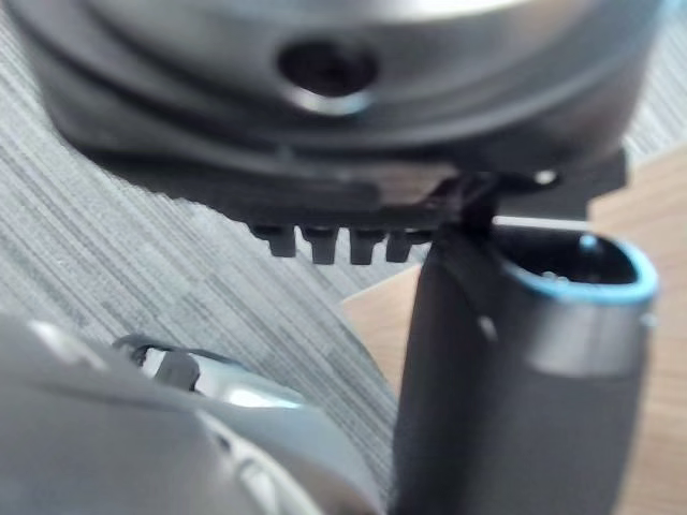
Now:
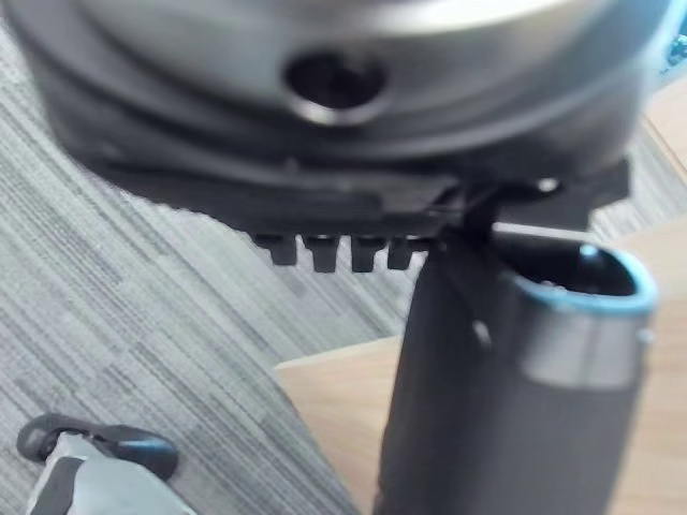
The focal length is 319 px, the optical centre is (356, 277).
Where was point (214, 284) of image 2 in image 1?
hidden
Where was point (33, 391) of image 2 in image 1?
[119, 313]
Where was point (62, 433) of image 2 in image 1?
[150, 349]
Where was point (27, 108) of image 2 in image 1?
hidden
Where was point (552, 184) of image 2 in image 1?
moved
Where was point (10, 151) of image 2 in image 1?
hidden
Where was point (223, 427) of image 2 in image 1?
[293, 358]
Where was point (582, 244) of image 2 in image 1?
moved
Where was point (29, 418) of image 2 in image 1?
[116, 338]
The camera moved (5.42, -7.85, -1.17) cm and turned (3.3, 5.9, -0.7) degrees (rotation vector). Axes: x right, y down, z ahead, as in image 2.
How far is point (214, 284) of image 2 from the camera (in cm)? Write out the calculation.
In image 1: hidden, so can't triangulate
Depth by eye ~ 55.6 cm
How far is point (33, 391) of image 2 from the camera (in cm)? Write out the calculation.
In image 1: (119, 313)
Lens distortion: small
Without the rotation = (119, 313) rotated by (-3.3, -5.9, 0.7) degrees = (61, 332)
Shift in y = 332 - 391 = -59 px
Pixels from centre = 332 - 277 = 55 px
Depth = (focal length * move down - pixels from centre * move ahead) / shift = (319 * (-7.85) - 55 * (-1.17)) / (-59) = (-2504.15 - (-64.35)) / (-59) = -2439.8 / (-59) = 41.4 cm
